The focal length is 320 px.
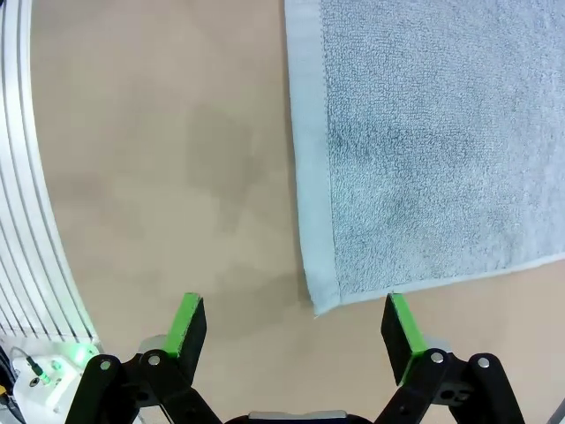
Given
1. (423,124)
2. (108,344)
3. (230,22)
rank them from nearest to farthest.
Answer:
1. (230,22)
2. (423,124)
3. (108,344)

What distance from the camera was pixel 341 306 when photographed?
19.7 centimetres

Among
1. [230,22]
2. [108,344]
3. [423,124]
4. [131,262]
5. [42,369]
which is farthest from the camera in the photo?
[42,369]

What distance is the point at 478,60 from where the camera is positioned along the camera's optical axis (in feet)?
0.475

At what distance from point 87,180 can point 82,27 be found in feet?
0.292

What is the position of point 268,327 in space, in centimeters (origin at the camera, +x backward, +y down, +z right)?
(-20.0, 7.0, -1.0)

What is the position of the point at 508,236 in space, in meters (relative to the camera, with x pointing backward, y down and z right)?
(-0.186, 0.012, 0.157)

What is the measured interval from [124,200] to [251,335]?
0.116m

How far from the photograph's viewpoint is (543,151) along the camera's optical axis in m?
0.165

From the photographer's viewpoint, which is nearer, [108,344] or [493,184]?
[493,184]

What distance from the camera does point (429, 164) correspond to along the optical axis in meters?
0.167

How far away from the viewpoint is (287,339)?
0.670 ft

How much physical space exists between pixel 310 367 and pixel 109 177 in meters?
0.184

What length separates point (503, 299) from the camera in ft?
0.677

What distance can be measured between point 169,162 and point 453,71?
16.4 cm

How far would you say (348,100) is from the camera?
0.153 metres

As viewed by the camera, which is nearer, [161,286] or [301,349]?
[161,286]

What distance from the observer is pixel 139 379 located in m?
0.086

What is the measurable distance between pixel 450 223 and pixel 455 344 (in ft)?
0.363

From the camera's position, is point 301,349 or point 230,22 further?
point 301,349

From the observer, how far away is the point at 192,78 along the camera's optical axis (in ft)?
0.476

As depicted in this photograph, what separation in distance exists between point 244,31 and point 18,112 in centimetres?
31.4

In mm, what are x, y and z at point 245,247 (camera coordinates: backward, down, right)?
(-179, 16, -22)
